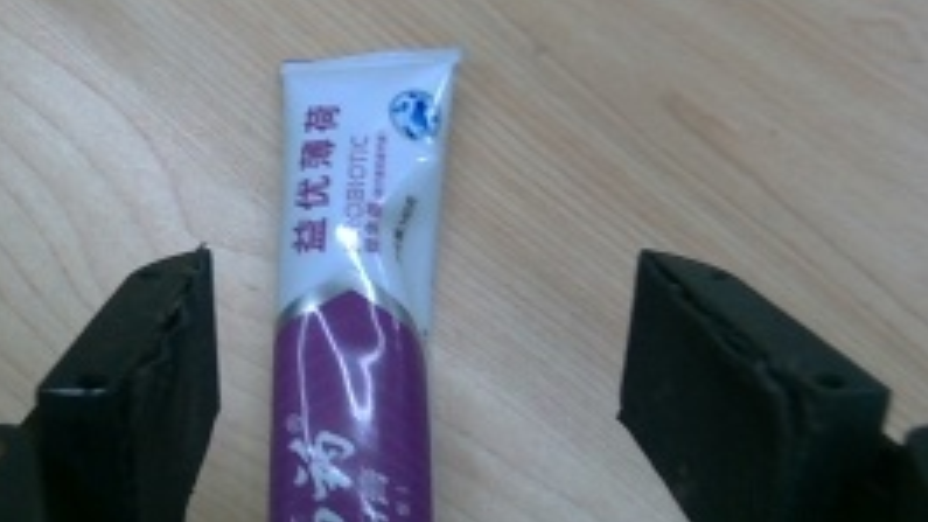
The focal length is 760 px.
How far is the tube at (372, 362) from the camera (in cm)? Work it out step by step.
Physical size ≈ 3.2 cm
Edges: (276, 359), (426, 364)
Apparent size = √((426 - 276)² + (364 - 359)²) = 150 px
Depth = focal length × physical size / apparent size = 760 × 3.2 / 150 = 16.2 cm
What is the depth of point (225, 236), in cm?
18.6
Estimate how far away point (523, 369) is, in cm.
18.1
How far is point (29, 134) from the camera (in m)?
0.191
